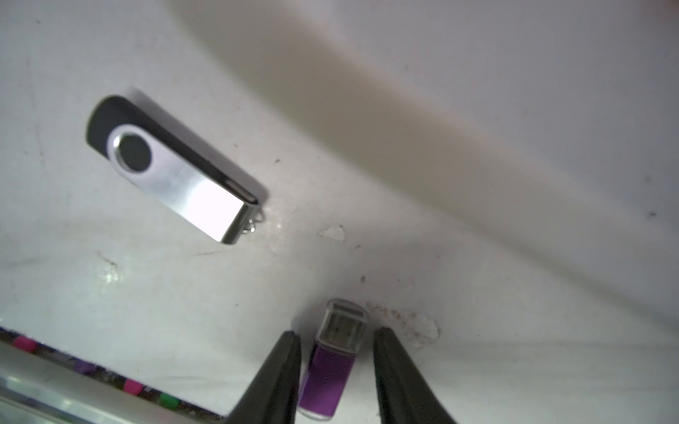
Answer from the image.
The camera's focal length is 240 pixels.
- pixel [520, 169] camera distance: 7.7 cm
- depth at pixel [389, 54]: 7.0 cm
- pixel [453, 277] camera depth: 8.9 cm
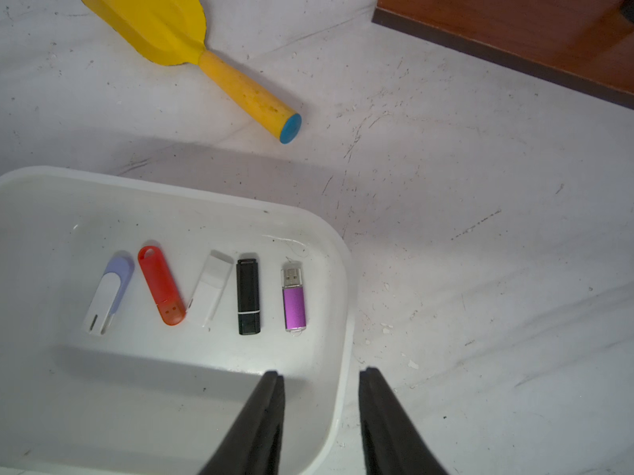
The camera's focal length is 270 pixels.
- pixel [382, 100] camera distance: 24.5 cm
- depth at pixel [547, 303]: 24.0 cm
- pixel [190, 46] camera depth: 23.2 cm
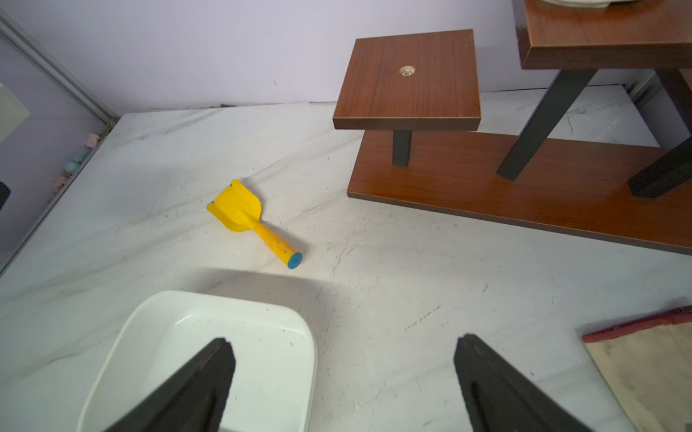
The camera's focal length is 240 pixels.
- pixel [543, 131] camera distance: 27.7 cm
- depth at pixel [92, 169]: 57.2 cm
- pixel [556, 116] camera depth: 25.8 cm
